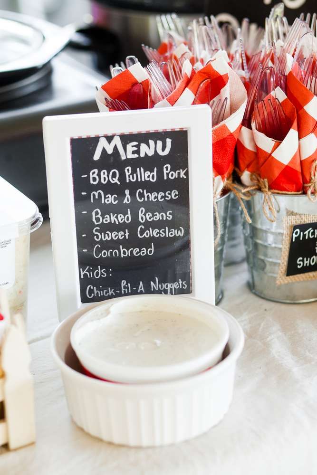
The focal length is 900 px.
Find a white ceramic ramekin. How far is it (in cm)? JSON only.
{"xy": [147, 400], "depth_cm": 83.2}
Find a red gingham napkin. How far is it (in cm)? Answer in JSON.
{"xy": [227, 131], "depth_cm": 99.2}
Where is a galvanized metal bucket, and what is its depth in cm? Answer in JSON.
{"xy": [221, 242], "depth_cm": 107.0}
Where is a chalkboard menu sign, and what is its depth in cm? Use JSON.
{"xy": [130, 205], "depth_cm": 97.6}
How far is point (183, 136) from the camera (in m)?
0.956
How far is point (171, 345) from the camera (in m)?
0.874
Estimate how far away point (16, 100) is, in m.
1.252
